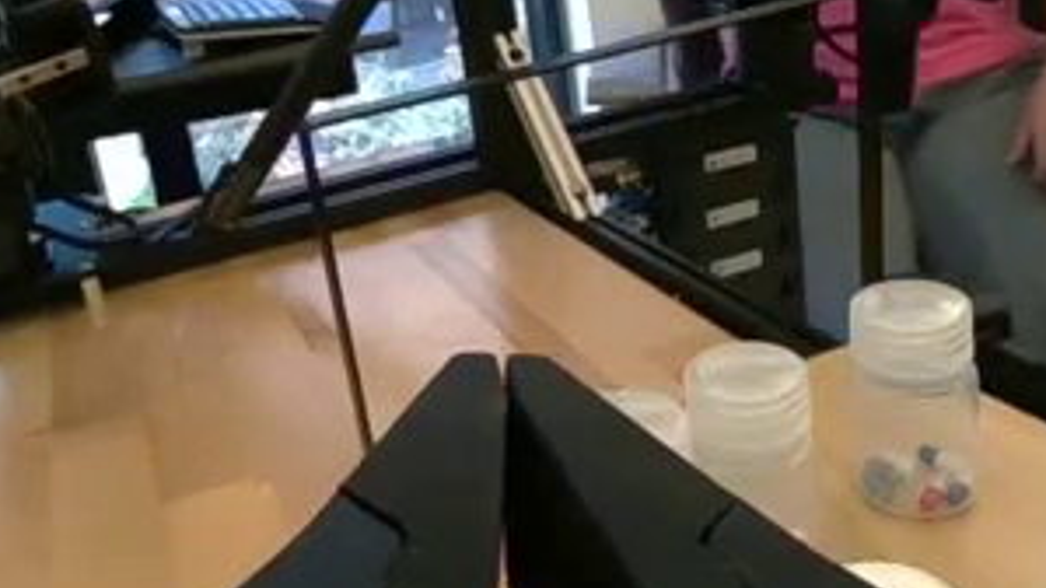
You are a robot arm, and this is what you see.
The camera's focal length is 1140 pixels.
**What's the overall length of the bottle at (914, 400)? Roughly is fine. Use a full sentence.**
The real-world length of the bottle at (914, 400) comes to approximately 7 cm.

